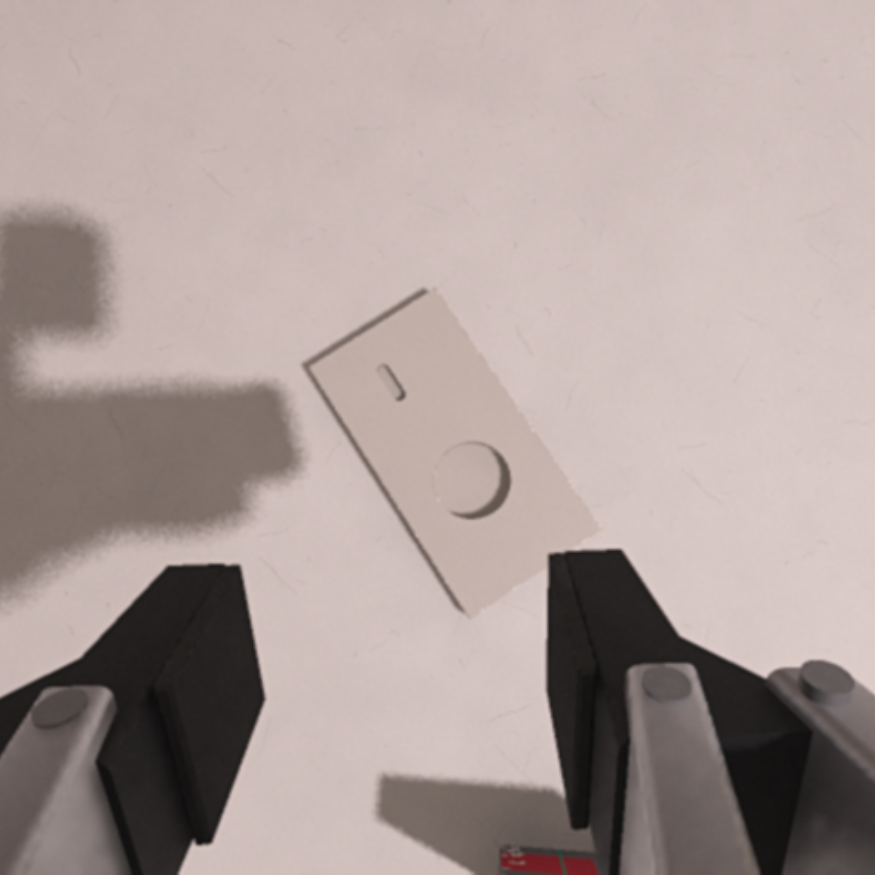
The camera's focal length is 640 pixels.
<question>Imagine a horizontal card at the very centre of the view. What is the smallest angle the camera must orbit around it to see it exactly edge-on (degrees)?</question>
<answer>80</answer>
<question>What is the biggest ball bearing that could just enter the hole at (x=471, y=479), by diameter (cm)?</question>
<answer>3.0</answer>
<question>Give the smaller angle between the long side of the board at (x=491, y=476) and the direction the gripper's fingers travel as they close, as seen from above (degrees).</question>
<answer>59</answer>
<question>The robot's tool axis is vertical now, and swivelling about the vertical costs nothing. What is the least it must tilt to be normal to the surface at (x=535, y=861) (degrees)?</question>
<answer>90</answer>
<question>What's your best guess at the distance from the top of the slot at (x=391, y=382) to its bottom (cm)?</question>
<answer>0.5</answer>
